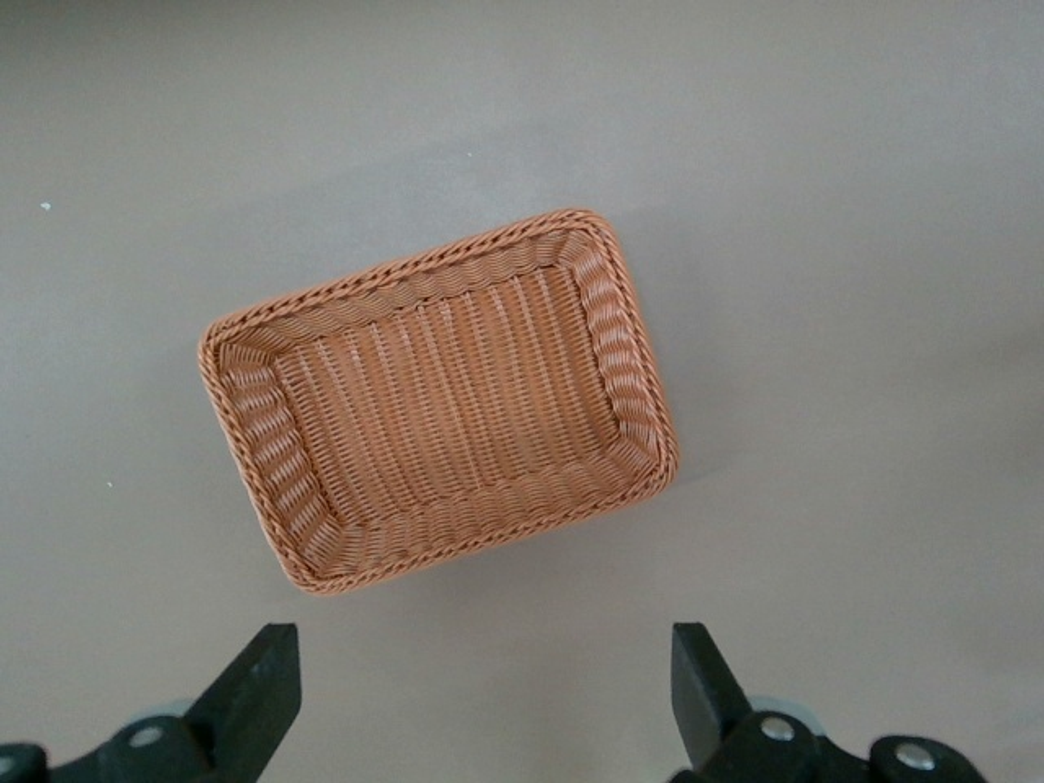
- how long is the basket near (426, 408)
- Estimated 336 mm.
- Width across the basket near (426, 408), please.
- About 239 mm across.
- How far away does the basket near (426, 408) sit from the point where this was shot?
- About 561 mm from the camera.
